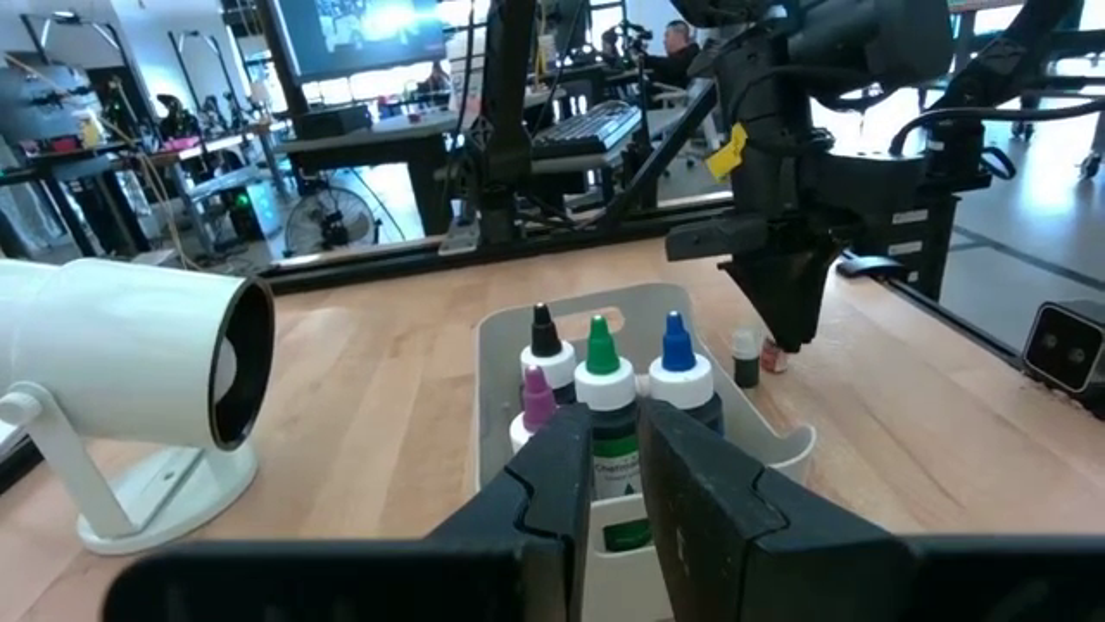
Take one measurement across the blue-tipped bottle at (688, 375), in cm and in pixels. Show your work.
True size: about 2.7 cm
Edges: (650, 386), (710, 369)
Size in pixels = sqrt((710 - 650)^2 + (386 - 369)^2) = 62 px
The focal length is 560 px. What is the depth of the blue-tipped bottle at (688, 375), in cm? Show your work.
Distance = focal length * true size / size in pixels = 560 * 2.7 / 62 = 24.4 cm
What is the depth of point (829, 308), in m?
0.486
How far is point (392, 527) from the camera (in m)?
0.324
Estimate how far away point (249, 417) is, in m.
0.378
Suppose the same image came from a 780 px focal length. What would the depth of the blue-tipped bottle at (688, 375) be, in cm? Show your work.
Distance = focal length * true size / size in pixels = 780 * 2.7 / 62 = 34.0 cm
